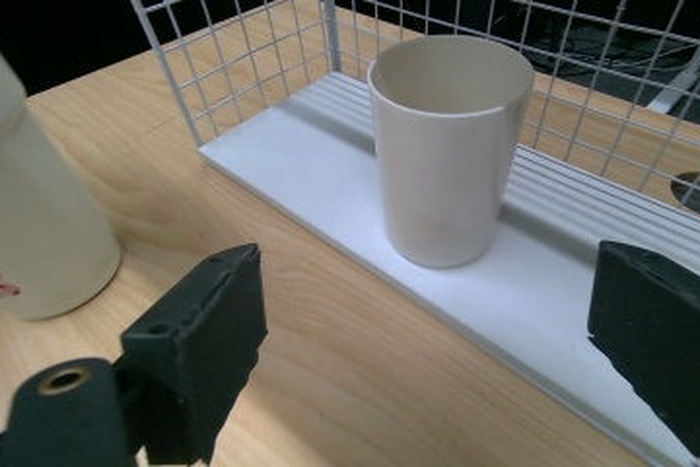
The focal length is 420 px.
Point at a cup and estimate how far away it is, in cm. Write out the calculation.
Location: (450, 82)
Opposite edges: (405, 254), (461, 36)
Span in the image = √((461 − 405)² + (254 − 36)²) = 225 px
True span ≈ 11.6 cm
Depth = focal length × true span ÷ span in the image = 420 × 11.6 ÷ 225 = 21.7 cm
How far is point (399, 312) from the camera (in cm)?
24.2
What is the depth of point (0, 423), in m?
0.207
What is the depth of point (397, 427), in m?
0.200
